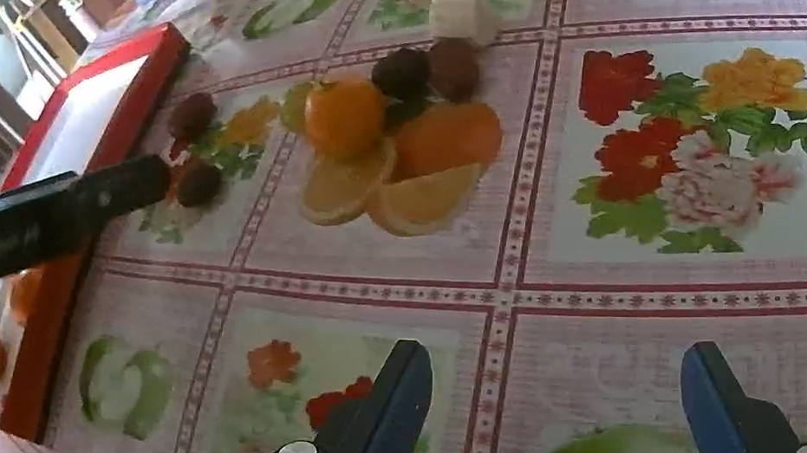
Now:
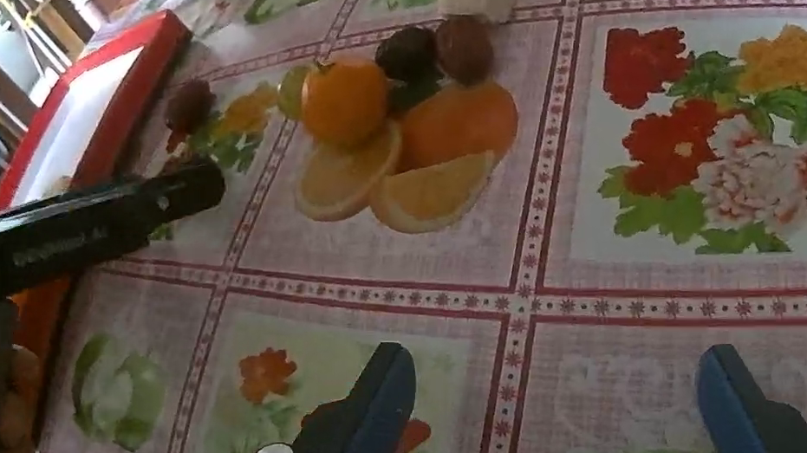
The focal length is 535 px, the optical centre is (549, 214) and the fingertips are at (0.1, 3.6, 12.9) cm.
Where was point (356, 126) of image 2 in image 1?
[355, 140]
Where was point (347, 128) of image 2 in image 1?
[347, 142]
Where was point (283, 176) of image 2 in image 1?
[286, 185]
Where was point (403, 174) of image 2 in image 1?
[398, 183]
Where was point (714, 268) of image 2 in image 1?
[674, 265]
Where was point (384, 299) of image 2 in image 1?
[382, 295]
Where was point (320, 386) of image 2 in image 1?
[323, 374]
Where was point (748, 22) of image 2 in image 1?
[713, 45]
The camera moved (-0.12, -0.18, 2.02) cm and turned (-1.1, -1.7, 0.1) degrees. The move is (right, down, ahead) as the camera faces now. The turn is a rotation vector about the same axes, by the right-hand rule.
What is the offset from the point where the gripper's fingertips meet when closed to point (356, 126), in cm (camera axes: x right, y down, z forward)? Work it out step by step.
Match in image 1: (355, 140)
Lens distortion: small
Corrected for the turn = (355, 140) rotated by (1.1, 1.7, -0.1) degrees = (372, 131)
Disparity in x = 372 - 356 = 16 px
Pixels from centre = 372 - 549 = -177 px
Depth = (focal length * move right - pixels from centre * move ahead) / disparity = (535 * (-0.12) - (-177) * 2.02) / 16 = (-64.2 - (-357.54)) / 16 = 293.34 / 16 = 18.3 cm
Right of the camera ~ -7.0 cm
Down from the camera ~ -3.2 cm
Offset = (right, down, depth) - fingertips = (-7.0, -3.2, 18.3) - (0.1, 3.6, 12.9) = (-7.1, -6.8, 5.4) cm
Would the fingertips close on that exact spot? no
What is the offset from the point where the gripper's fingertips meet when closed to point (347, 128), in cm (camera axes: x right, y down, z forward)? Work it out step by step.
Match in image 1: (347, 142)
Lens distortion: small
Corrected for the turn = (347, 142) rotated by (1.1, 1.7, -0.1) degrees = (364, 133)
Disparity in x = 364 - 347 = 17 px
Pixels from centre = 364 - 549 = -185 px
Depth = (focal length * move right - pixels from centre * move ahead) / disparity = (535 * (-0.12) - (-185) * 2.02) / 17 = (-64.2 - (-373.7)) / 17 = 309.5 / 17 = 18.2 cm
Right of the camera ~ -7.3 cm
Down from the camera ~ -3.1 cm
Offset = (right, down, depth) - fingertips = (-7.3, -3.1, 18.2) - (0.1, 3.6, 12.9) = (-7.4, -6.7, 5.3) cm
Would the fingertips close on that exact spot? no
